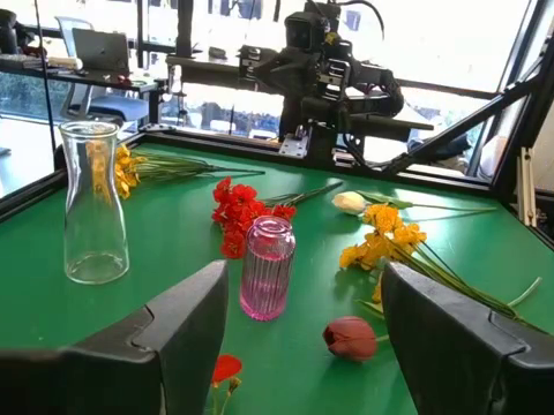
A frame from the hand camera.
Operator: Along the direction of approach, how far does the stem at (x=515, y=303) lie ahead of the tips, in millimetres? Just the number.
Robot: 257
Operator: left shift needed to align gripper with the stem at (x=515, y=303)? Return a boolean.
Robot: False
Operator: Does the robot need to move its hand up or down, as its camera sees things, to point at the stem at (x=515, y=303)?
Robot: down
